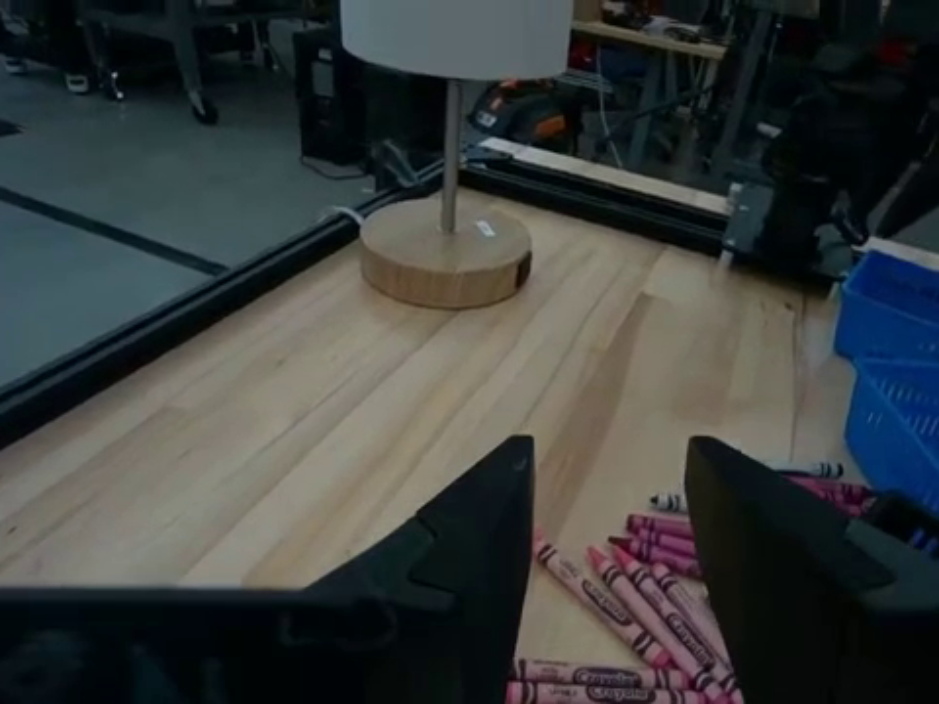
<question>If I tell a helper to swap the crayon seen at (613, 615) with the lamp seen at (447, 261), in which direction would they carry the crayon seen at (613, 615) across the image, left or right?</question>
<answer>left</answer>
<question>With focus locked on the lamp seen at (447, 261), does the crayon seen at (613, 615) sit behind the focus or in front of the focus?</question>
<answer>in front of the focus</answer>
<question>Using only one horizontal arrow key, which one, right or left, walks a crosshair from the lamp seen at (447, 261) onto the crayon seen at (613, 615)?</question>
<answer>right</answer>
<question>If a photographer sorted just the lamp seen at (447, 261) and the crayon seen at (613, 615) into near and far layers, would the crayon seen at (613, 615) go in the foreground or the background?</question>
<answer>the foreground</answer>
